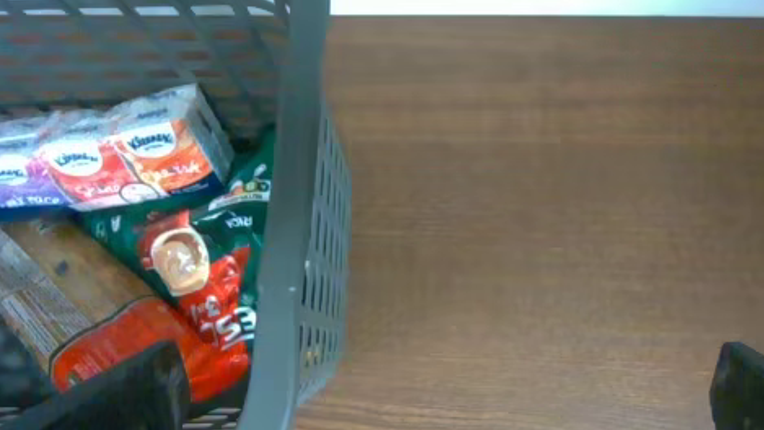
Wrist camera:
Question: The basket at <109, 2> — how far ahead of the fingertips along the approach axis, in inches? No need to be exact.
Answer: 11 inches

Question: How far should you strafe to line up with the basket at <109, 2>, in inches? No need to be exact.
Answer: 8 inches left

